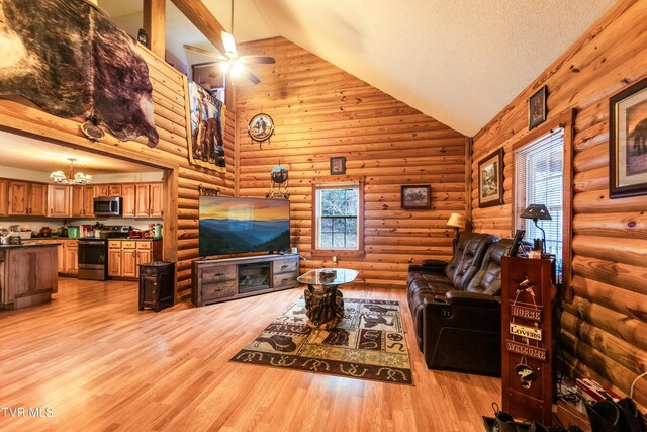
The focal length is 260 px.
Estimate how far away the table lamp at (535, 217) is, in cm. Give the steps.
Endpoints: (521, 212), (546, 252)
Actual size ≈ 38.2 cm
Apparent size = √((546 - 521)² + (252 - 212)²) = 47 px
Distance = focal length · actual size / apparent size = 260 · 38.2 / 47 = 211.3 cm
